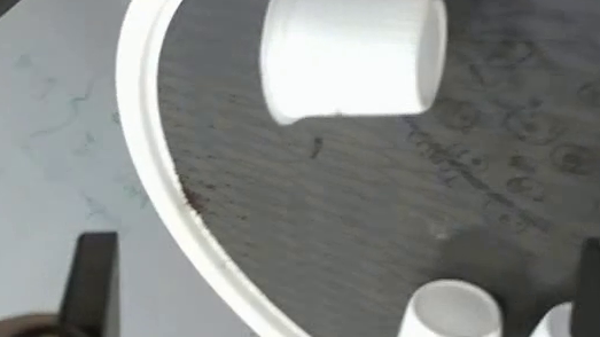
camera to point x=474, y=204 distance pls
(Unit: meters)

The depth is 0.319 meters.

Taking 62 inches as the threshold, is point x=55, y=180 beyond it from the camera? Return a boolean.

false

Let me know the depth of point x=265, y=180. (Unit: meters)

0.382 meters from the camera.

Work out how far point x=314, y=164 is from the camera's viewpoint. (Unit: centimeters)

Maybe 35.3 centimeters.

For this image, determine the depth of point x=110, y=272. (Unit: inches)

Point x=110, y=272 sits about 5.4 inches away.

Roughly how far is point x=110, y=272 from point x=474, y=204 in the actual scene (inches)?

Estimated: 8.1 inches.

